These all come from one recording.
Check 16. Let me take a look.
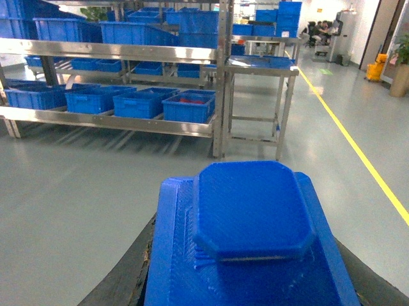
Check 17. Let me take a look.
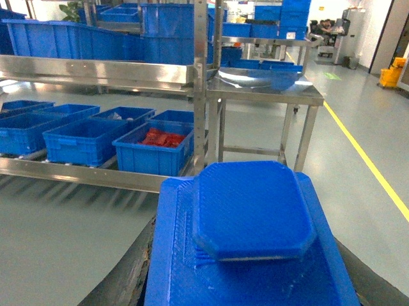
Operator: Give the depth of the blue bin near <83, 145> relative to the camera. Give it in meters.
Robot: roughly 1.380 m
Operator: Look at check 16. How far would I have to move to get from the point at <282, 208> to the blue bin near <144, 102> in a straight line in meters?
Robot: roughly 2.118 m
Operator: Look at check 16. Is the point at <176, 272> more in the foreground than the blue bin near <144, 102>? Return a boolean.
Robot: true
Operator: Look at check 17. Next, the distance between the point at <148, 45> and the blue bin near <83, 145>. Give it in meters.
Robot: roughly 0.683 m
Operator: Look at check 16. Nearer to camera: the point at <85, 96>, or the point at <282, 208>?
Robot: the point at <282, 208>
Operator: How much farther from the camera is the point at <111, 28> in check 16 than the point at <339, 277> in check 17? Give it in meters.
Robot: 1.766 m
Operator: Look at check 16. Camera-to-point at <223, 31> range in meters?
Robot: roughly 1.759 m
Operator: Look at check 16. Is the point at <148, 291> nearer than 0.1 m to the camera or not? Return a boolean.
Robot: true
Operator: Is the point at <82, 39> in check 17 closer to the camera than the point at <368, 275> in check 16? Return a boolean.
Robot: false
